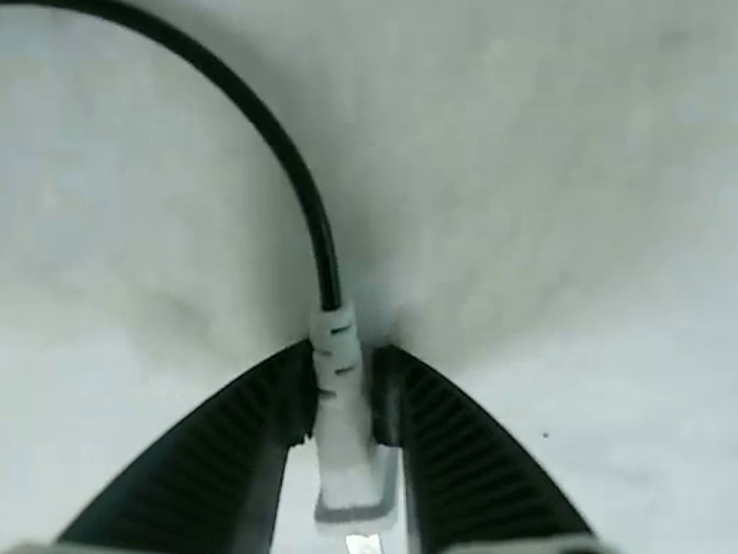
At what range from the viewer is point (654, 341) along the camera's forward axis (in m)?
0.127

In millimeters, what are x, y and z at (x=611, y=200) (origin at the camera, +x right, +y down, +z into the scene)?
(42, -13, 114)

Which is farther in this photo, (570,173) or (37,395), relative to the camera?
(37,395)

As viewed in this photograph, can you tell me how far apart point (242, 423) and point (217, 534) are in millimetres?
22

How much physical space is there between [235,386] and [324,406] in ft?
0.063

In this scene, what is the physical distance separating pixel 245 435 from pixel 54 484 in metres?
0.075

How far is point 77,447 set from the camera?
0.474 feet

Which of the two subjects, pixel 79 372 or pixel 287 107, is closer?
pixel 287 107

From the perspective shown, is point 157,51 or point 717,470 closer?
point 157,51

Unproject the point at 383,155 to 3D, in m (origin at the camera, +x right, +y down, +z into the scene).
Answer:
(0.003, -0.021, 0.112)

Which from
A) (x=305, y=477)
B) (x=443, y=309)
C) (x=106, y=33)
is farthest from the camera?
(x=305, y=477)

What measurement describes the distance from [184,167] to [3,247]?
40 millimetres

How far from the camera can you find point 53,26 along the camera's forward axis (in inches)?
4.06

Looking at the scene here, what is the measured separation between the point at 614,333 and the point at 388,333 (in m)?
0.043

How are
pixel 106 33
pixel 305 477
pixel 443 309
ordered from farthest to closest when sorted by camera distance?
pixel 305 477 > pixel 443 309 > pixel 106 33

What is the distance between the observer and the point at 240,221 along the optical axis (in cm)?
12.0

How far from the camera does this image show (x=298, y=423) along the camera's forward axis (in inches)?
4.70

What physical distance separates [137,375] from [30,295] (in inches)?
1.04

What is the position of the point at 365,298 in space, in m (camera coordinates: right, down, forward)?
(-0.001, 0.004, 0.126)

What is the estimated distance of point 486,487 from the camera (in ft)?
0.305

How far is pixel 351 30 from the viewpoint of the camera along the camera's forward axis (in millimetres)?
102

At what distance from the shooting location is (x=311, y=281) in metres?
0.126

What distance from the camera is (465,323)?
12.7 centimetres
